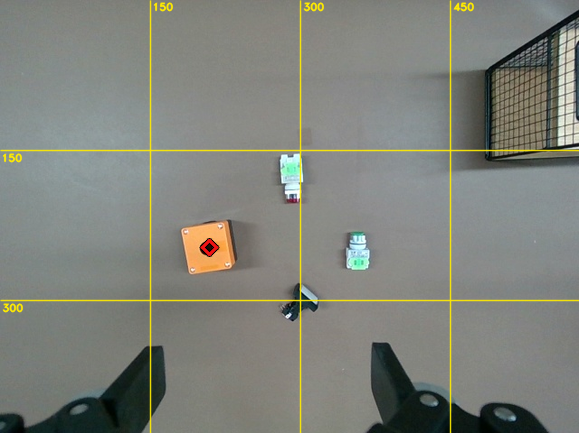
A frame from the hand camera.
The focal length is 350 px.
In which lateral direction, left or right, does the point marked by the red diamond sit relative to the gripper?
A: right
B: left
B
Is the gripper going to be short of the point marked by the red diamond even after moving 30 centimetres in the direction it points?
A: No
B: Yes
B
